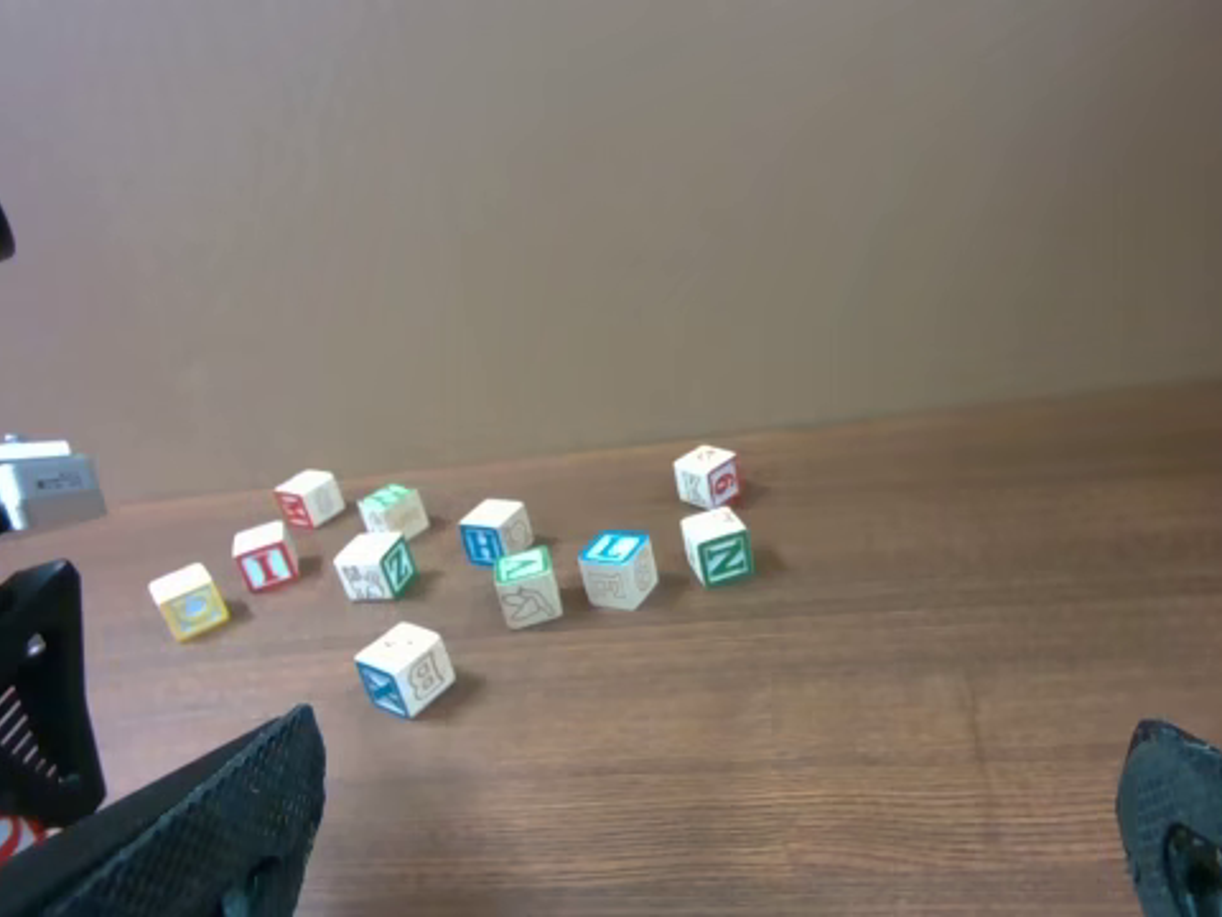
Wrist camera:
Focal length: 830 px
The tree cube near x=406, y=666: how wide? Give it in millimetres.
My estimate is 43 millimetres.
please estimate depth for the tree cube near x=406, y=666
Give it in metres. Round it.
Maybe 0.38 metres.
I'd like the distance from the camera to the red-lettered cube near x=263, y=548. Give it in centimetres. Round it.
It's 52 centimetres away.
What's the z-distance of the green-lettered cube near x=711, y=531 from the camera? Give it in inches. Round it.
About 18 inches.
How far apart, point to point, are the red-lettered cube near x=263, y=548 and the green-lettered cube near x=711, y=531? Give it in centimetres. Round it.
Just about 29 centimetres.
